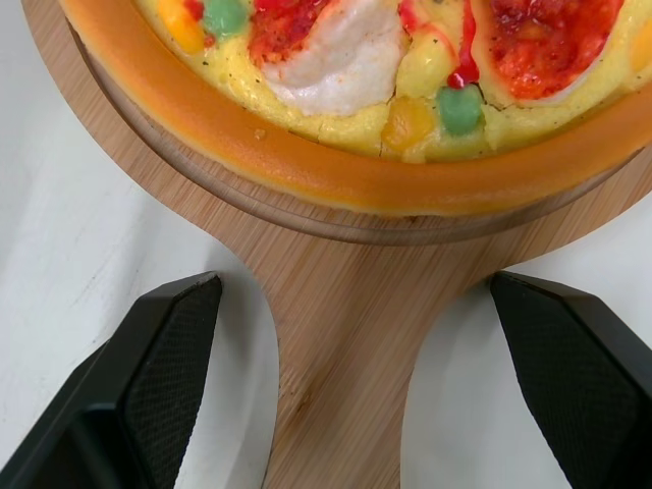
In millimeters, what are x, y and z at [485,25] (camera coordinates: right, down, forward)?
(32, -44, 78)

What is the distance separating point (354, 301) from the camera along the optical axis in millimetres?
94

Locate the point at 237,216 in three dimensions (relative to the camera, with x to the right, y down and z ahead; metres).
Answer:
(-0.021, -0.007, 0.094)

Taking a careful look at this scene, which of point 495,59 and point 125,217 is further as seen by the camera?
point 125,217

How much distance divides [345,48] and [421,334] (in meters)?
0.06

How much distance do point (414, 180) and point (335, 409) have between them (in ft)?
0.18

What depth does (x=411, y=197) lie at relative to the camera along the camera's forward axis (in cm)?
7.8

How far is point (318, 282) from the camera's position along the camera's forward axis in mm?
94

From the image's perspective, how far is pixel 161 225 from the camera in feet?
0.34

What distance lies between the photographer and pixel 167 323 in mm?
69

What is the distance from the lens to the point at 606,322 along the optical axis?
2.68 inches

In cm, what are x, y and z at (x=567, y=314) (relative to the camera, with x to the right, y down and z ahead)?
(4.3, 1.2, 7.0)

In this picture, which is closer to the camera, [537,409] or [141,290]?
[537,409]

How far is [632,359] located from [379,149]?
0.06 m

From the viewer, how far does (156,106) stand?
0.257 ft

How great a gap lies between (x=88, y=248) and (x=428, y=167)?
90 millimetres

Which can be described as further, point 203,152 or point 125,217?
point 125,217

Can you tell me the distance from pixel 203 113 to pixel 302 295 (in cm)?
4.5

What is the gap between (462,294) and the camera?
9.3 cm

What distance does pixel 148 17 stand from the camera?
8.0cm

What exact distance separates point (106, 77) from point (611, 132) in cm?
11.4
